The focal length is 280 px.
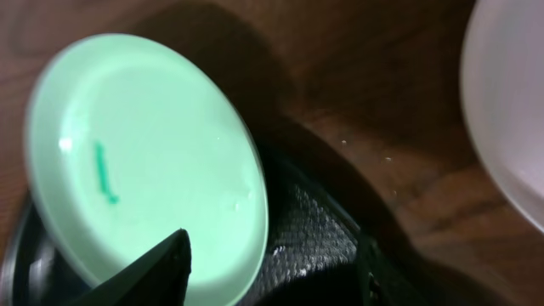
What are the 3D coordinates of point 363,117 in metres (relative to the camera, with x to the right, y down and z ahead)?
(0.054, -0.020, 0.158)

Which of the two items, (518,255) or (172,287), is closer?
(172,287)

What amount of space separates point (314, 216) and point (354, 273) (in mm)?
39

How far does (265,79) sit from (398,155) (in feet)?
0.30

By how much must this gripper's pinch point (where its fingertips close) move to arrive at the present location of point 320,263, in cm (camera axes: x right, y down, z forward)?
(3.0, 3.1, 6.7)

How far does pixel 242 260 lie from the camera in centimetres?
15.2

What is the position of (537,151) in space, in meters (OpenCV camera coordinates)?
(0.126, 0.000, 0.128)

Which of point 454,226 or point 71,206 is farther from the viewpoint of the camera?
point 71,206

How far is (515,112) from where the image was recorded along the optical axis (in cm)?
13.1

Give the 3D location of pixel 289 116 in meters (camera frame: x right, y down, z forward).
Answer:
(0.012, -0.022, 0.173)

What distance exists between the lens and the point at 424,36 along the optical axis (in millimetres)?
146

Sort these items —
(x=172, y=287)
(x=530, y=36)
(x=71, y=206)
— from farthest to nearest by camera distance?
(x=71, y=206) → (x=530, y=36) → (x=172, y=287)

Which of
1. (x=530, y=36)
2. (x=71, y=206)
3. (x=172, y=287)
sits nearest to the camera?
(x=172, y=287)

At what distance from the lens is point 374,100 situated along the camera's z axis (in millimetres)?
156

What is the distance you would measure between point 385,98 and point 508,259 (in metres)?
0.10

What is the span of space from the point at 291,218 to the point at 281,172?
1.12 inches

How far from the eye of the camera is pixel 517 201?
0.14m

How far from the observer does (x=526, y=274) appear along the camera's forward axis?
0.14 m

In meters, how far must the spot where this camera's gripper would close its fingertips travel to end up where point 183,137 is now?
0.08

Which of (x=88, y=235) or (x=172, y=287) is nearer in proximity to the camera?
(x=172, y=287)

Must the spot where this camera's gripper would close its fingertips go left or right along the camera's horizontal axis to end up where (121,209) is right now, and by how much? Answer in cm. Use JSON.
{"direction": "left", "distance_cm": 9.2}

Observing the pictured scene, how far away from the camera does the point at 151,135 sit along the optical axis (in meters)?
0.16

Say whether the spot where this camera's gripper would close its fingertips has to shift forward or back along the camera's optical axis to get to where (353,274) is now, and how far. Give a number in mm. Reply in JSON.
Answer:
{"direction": "forward", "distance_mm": 61}

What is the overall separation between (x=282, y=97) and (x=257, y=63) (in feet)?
0.09

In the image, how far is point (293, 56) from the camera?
17.1 centimetres

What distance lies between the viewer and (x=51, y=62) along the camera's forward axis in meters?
0.24

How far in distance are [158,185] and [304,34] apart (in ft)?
0.41
